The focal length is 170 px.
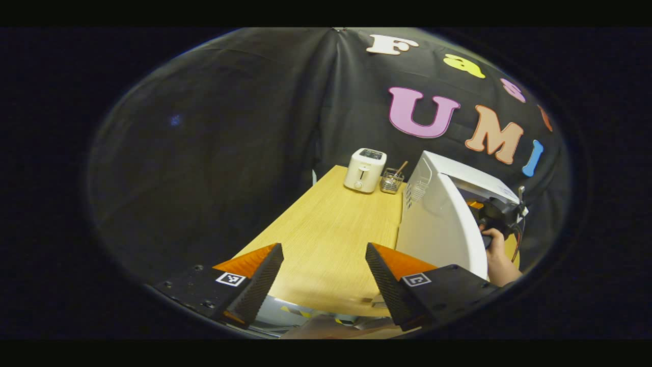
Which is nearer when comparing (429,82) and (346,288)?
(346,288)

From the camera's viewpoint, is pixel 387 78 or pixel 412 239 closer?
pixel 412 239

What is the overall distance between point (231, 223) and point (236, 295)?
0.564 meters

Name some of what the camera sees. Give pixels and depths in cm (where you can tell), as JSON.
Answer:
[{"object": "white toaster", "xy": [364, 170], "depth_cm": 59.1}, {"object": "microwave", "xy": [443, 204], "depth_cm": 25.3}, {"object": "small wire basket", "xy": [391, 181]}]

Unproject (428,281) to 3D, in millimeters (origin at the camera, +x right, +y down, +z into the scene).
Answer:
(57, 60, 62)

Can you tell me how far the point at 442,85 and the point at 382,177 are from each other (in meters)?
0.622

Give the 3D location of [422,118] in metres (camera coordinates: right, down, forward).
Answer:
(0.442, -0.352, 0.590)

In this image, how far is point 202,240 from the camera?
40.0cm

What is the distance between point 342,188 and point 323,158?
0.282 m

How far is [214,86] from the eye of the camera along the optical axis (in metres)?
0.269

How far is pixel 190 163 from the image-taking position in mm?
311

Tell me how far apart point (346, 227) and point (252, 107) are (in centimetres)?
51.5

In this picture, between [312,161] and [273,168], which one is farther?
[312,161]

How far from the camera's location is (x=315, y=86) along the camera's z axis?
62.7cm

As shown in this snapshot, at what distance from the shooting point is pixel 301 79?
531 millimetres

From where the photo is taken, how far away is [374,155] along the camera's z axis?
673 millimetres

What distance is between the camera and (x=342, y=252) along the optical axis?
0.384 m

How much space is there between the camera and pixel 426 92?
52.0cm
